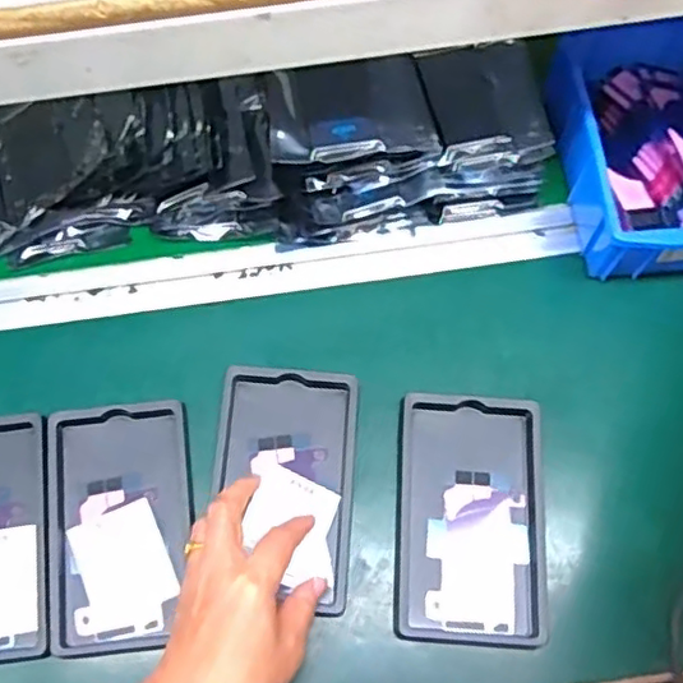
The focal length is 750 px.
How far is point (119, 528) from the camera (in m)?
0.488
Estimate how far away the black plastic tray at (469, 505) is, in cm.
49.6
